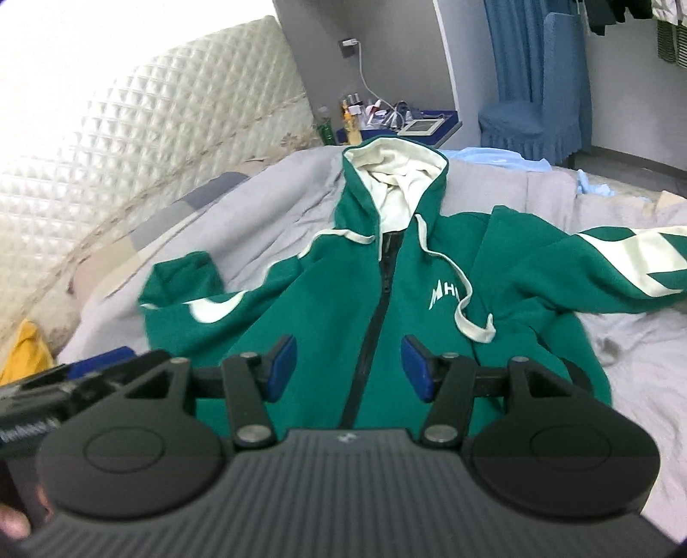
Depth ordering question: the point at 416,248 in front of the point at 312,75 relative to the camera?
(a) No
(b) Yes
b
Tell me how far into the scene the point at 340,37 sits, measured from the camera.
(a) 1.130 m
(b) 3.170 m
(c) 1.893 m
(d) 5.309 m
a
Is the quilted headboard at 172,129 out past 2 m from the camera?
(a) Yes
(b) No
b
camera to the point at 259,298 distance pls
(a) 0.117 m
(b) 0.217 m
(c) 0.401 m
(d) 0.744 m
c
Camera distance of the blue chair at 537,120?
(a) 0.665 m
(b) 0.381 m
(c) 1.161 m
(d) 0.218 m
c
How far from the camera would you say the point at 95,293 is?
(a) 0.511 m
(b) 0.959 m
a
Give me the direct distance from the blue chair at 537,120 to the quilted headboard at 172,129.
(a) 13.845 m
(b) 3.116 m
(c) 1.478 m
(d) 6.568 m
c
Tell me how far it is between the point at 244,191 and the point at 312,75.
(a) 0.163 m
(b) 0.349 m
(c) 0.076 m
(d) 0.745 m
d
